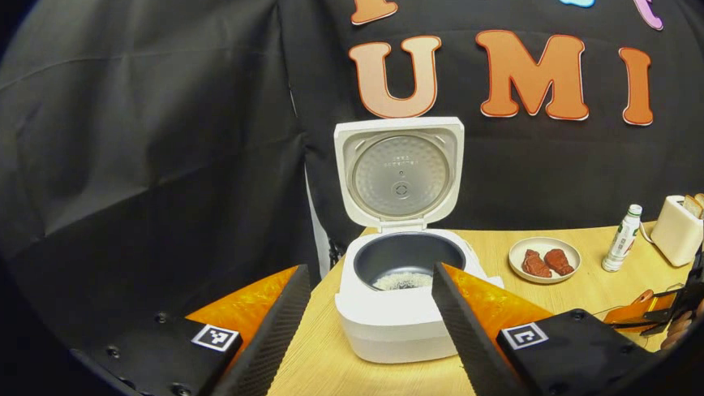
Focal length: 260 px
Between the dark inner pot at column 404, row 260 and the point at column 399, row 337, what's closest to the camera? The point at column 399, row 337 is nearer the lens.
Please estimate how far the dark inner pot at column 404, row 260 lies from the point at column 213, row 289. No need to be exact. That's roughly 597mm.
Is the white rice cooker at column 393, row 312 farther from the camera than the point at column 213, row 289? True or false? false
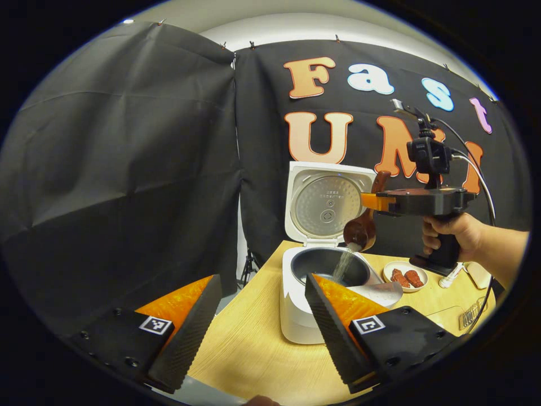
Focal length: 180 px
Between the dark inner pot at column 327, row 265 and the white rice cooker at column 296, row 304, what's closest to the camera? The white rice cooker is nearer the lens.
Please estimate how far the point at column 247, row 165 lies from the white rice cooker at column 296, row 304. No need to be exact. That's roughly 914mm.
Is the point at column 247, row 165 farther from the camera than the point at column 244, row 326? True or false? true
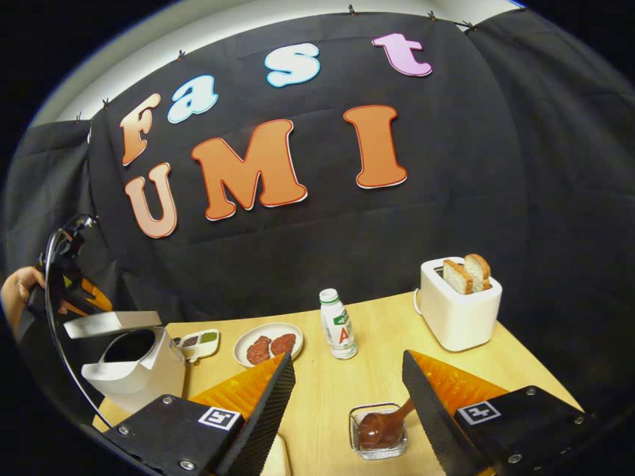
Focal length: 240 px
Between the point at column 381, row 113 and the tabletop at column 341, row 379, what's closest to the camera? The tabletop at column 341, row 379 is nearer the lens.
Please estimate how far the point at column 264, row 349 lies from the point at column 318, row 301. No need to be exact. That's roughly 297mm.
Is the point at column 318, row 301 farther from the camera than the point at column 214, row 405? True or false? true
